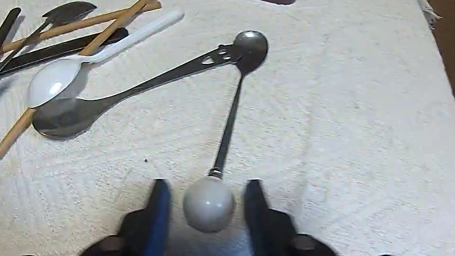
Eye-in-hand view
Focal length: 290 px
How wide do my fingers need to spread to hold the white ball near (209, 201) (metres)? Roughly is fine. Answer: About 0.02 metres across.
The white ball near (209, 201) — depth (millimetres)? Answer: Roughly 113 millimetres.
